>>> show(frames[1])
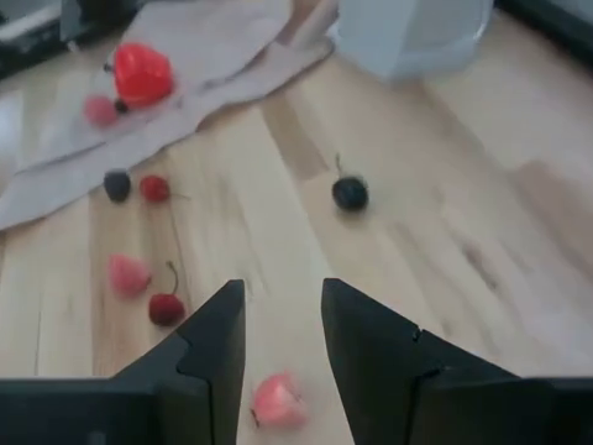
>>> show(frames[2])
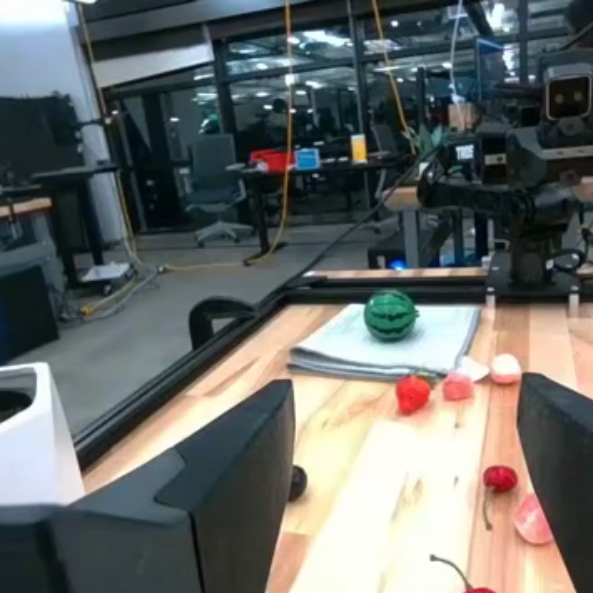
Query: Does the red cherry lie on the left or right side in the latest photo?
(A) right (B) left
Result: A
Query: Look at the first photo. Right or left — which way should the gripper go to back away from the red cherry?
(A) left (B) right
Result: B
